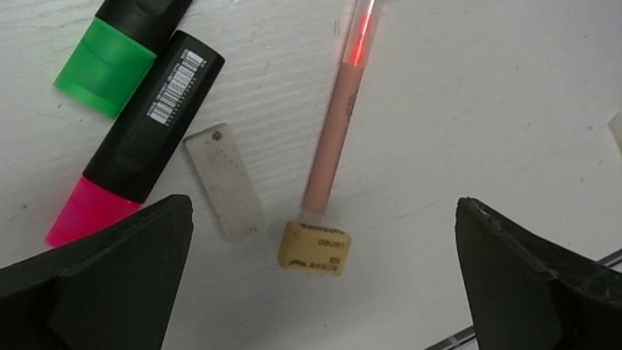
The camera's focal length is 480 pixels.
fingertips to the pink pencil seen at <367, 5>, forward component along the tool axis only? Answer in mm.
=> 119 millimetres or so.
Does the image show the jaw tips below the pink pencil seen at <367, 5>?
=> Yes.
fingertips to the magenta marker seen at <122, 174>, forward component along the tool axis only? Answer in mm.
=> 35 millimetres or so.
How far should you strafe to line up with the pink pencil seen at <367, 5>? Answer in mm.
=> Estimate: 19 millimetres right.
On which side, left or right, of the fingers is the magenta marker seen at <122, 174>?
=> Left!
